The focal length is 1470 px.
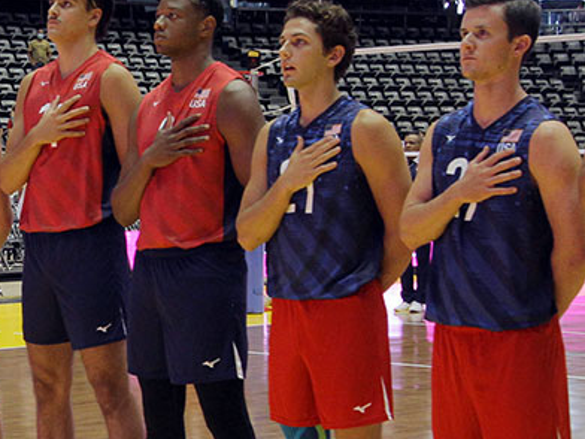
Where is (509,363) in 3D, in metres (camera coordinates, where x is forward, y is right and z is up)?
(3.73, 0.53, -0.36)

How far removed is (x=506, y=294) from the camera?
3.74 metres

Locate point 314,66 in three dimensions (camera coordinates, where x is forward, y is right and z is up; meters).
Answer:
(4.32, 0.06, 0.44)

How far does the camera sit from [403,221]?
392 centimetres

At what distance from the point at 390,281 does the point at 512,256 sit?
630mm

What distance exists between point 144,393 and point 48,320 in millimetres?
526

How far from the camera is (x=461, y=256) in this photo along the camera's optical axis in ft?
12.5

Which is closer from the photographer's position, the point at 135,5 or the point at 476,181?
the point at 476,181

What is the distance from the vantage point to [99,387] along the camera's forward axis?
5.11 metres

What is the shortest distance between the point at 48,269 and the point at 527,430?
2022mm

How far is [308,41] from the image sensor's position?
4307 millimetres

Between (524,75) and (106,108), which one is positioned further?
(524,75)

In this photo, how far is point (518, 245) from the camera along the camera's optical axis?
3.75 metres

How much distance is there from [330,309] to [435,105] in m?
25.1

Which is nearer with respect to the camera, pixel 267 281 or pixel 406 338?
pixel 267 281

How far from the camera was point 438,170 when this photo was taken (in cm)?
394

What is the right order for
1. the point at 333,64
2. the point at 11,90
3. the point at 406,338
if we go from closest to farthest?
1. the point at 333,64
2. the point at 406,338
3. the point at 11,90

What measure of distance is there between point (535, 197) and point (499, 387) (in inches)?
18.8

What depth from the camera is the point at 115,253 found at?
5.13 metres

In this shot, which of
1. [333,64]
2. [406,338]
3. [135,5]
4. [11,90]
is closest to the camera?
[333,64]

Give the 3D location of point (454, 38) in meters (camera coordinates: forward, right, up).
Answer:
(32.98, 3.45, 3.92)

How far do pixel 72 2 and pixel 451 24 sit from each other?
28.2 m

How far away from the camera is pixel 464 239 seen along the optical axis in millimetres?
3829
